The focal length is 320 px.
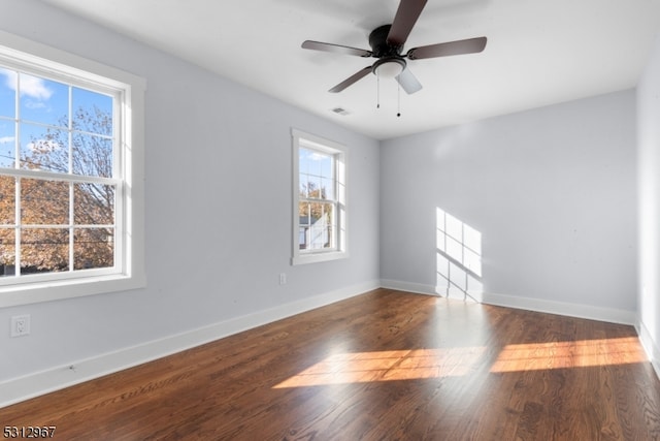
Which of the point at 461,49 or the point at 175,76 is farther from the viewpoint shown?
the point at 175,76

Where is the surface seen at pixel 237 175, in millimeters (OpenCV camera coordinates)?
(-989, -486, 3410)

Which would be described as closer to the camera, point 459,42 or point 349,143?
point 459,42

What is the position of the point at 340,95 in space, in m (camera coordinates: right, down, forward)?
(0.13, -1.46, 3.73)

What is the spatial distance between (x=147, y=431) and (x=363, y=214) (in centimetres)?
414

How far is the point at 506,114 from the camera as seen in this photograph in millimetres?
4359

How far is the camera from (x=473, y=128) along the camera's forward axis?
4.67m

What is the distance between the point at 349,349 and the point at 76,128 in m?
2.85

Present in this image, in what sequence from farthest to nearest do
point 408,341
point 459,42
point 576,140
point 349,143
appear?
point 349,143 → point 576,140 → point 408,341 → point 459,42

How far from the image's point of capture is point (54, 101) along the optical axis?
7.66ft

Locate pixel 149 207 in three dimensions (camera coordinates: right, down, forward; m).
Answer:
(-1.53, -0.11, 2.69)

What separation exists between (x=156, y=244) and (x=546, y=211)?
4.49 metres

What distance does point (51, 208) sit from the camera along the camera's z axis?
7.52 feet

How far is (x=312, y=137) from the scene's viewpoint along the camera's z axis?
14.3 ft

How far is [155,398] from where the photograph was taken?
6.83 ft

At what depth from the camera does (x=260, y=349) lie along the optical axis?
2.88 metres

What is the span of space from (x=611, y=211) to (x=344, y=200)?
330cm

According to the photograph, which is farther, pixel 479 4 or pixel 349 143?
pixel 349 143

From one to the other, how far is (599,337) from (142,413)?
404 centimetres

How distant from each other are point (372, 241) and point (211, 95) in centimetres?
346

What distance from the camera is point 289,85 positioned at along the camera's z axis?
136 inches

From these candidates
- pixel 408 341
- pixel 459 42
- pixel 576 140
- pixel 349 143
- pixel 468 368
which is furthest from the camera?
pixel 349 143

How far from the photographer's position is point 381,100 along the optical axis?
3873mm
